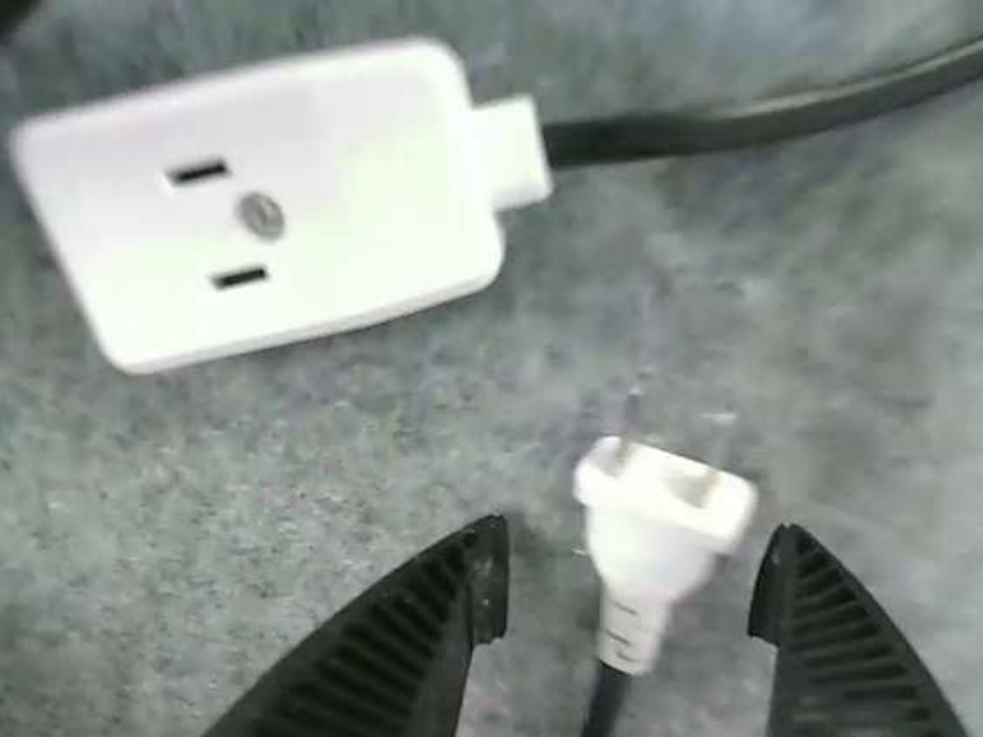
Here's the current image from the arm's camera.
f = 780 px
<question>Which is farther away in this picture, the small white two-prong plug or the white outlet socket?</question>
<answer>the small white two-prong plug</answer>
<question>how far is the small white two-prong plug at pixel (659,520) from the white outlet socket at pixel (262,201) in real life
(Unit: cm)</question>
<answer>approximately 6.6 centimeters</answer>
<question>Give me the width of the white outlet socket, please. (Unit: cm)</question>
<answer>approximately 2.9 centimeters</answer>
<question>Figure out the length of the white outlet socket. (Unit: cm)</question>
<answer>approximately 5.5 centimeters</answer>
